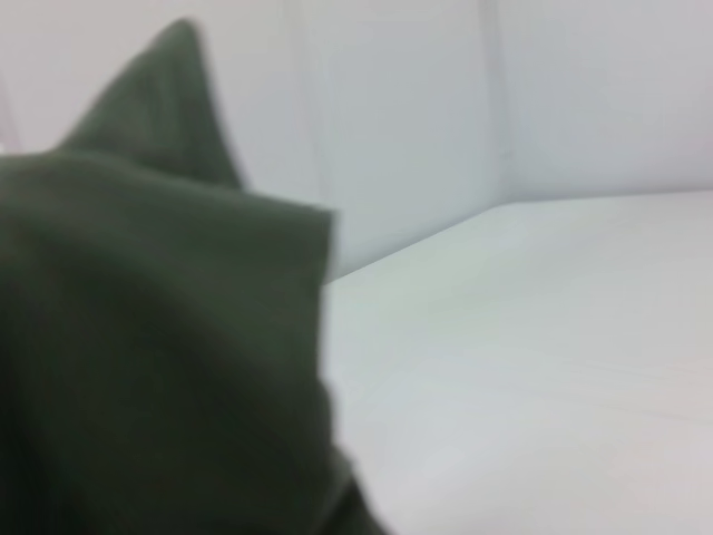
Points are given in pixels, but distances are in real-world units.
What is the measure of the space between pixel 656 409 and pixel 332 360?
0.32 metres

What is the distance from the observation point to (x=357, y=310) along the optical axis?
0.82m

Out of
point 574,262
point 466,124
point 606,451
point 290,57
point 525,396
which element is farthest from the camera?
point 466,124

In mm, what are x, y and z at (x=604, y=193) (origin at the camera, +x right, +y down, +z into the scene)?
(392, -123, 1107)

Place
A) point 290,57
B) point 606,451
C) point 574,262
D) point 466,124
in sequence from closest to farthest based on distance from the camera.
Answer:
point 606,451, point 574,262, point 290,57, point 466,124

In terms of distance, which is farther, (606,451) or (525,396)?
(525,396)

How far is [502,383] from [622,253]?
33.8 cm

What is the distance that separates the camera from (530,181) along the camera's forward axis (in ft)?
4.02

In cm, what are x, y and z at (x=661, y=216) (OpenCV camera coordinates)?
(39.4, -6.9, 90.2)

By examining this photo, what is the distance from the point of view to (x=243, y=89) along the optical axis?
0.90 m

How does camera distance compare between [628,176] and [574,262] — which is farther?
[628,176]

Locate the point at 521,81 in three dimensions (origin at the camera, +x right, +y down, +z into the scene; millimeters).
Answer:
(274, -324, 1175)

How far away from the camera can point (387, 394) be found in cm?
56.6

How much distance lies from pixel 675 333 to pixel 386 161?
602 millimetres

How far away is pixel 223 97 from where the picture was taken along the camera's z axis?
88.6cm

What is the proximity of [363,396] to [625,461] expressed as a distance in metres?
0.23

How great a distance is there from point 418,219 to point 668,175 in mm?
382

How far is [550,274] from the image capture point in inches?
30.34

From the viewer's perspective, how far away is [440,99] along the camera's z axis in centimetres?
111.9

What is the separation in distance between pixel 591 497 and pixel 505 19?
38.26 inches

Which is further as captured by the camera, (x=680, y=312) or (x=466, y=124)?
(x=466, y=124)

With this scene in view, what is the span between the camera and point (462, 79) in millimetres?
1145

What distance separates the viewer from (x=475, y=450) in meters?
0.45
